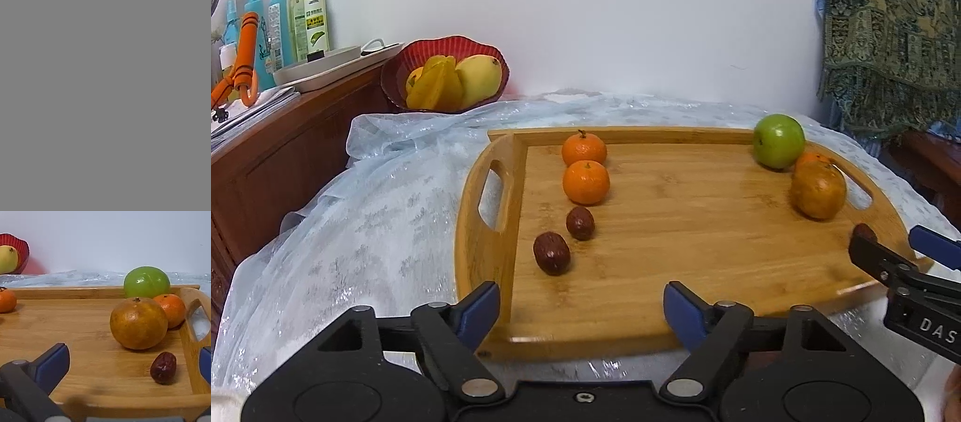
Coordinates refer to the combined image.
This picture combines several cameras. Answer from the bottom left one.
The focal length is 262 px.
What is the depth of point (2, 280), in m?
0.514
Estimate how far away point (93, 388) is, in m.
0.189
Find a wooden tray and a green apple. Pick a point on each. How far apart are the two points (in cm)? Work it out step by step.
Wooden tray: pixel (89, 387), depth ≈ 19.1 cm
Green apple: pixel (146, 281), depth ≈ 30.7 cm
Offset across the image ≈ 9.7 cm
Depth offset = 30.7 - 19.1 = 11.6 cm
Distance = √(offset across the image² + depth offset²) = √(9.7² + 11.6²) = 15.1 cm
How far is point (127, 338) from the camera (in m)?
0.227
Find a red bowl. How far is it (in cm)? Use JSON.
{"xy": [23, 251], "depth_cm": 65.2}
